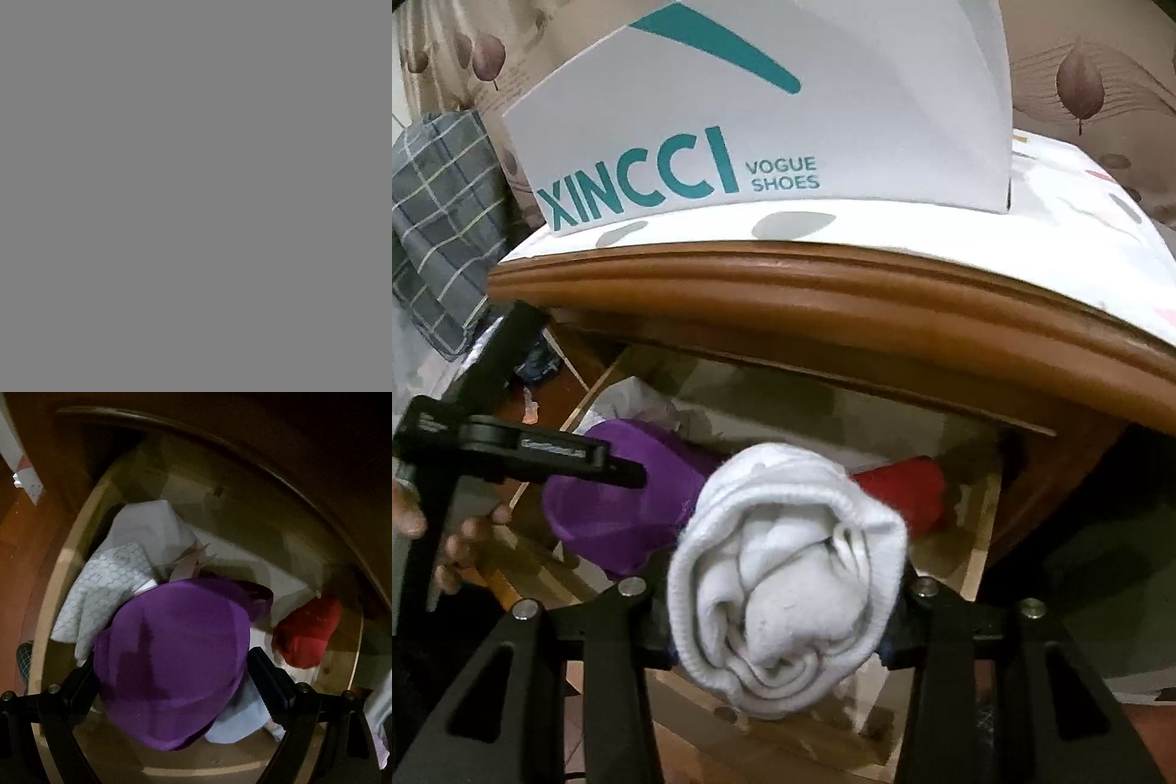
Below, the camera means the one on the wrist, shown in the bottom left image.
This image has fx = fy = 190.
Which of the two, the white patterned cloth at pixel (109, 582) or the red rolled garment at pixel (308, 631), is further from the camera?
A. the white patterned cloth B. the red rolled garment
B
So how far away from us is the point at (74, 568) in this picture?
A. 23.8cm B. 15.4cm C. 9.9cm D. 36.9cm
C
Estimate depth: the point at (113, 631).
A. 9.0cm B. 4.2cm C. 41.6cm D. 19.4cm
A
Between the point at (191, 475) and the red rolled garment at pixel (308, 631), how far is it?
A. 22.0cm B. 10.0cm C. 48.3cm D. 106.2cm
A
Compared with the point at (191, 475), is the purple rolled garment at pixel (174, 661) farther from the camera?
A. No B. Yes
A
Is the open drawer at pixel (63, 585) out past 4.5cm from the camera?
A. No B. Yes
B
